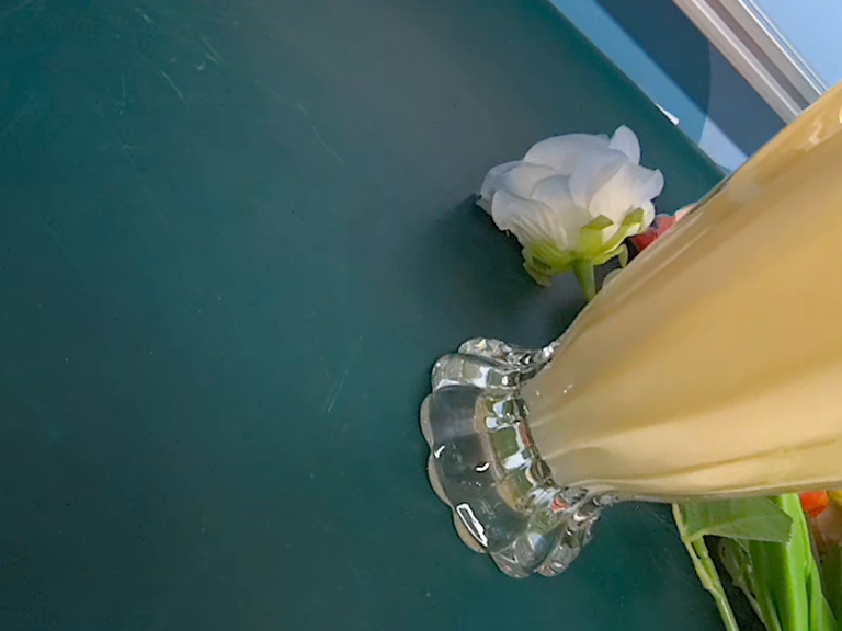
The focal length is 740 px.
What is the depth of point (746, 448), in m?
0.200
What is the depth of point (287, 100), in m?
0.285
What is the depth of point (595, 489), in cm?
24.9
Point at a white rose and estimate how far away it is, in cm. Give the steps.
Position in the image: (575, 196)
Opposite edges: (522, 246), (637, 161)
Size in pixels = √((637 − 522)² + (246 − 161)²) = 143 px
True size ≈ 5.8 cm
Depth = focal length × true size ÷ size in pixels = 740 × 5.8 ÷ 143 = 30.0 cm
